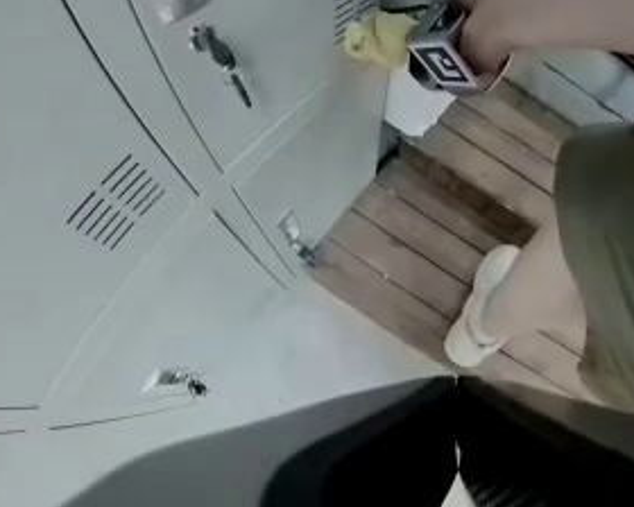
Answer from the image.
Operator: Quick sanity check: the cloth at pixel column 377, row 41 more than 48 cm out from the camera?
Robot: No
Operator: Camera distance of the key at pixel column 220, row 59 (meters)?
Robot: Maybe 0.227 m.
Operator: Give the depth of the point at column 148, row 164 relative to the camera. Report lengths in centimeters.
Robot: Estimated at 26.9 cm.
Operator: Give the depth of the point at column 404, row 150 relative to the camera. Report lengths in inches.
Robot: Somewhere near 29.5 in.
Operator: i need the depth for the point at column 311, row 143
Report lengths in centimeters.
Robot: 45.3 cm.
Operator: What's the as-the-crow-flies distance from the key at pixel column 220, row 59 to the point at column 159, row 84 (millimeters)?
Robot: About 45 mm.
